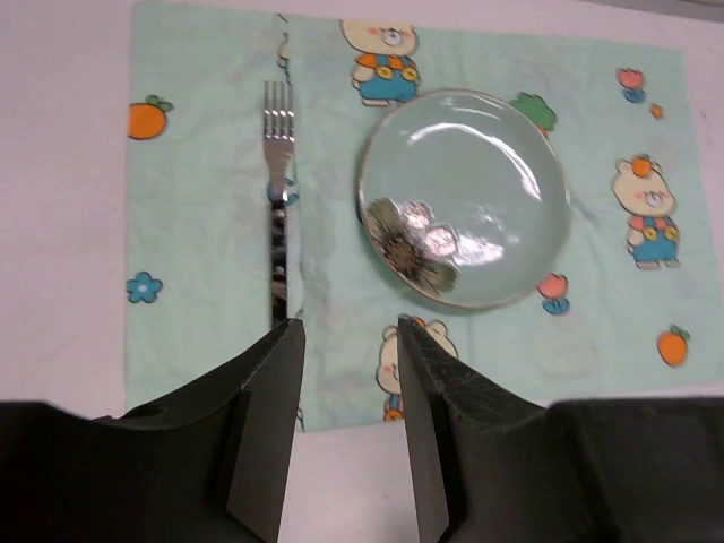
**How far does the hand need to go straight ahead to be even with the plate at pixel x=464, y=192 in cm? A rough figure will do.**
Roughly 23 centimetres.

**What lateral correction lines the TCP up with the plate at pixel x=464, y=192 in cm? A rough figure will do.**
That's 10 centimetres to the right.

**How far forward, along the gripper's axis, is the fork at pixel x=277, y=192 from the tips of the jaws in cm? A rough figure will do.**
About 20 centimetres along the axis.

**lateral offset of the fork at pixel x=277, y=192 from the gripper fingers in cm? A rough figure will do.**
Around 7 centimetres to the left.

